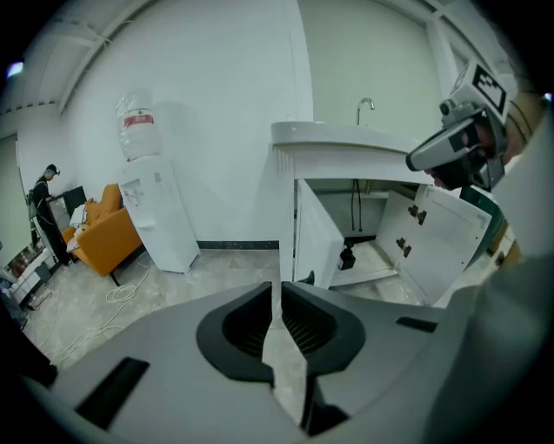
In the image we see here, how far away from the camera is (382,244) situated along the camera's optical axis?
68.4cm

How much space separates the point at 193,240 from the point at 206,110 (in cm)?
98.4

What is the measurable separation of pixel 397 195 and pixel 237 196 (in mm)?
974

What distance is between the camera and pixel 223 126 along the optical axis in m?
0.679

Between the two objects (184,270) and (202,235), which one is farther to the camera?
(202,235)

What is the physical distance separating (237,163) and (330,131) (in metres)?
0.664

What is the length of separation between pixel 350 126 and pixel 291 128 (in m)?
0.147

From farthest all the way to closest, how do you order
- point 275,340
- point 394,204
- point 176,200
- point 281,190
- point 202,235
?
point 202,235 > point 176,200 > point 394,204 > point 275,340 > point 281,190

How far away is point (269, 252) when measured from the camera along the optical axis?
3.437 ft

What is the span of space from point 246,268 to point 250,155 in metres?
0.779

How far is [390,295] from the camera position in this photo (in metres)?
0.610

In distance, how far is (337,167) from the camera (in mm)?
339

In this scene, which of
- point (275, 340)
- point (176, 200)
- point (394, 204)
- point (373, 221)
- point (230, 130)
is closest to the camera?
point (275, 340)

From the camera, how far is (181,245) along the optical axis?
85.9 centimetres

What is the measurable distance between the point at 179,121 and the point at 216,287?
3.825 ft

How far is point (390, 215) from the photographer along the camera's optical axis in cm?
61.4

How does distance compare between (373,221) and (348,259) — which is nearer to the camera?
(348,259)

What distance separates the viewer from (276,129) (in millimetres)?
270

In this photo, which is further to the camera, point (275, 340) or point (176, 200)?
point (176, 200)

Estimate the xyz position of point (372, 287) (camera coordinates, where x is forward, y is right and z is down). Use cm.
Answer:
(68.3, 61.3, 42.1)

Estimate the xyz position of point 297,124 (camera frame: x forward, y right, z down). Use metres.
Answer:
(0.264, 0.049, -0.226)

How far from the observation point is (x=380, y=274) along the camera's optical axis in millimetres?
574

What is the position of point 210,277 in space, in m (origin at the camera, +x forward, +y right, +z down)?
(0.856, -0.487, 0.403)
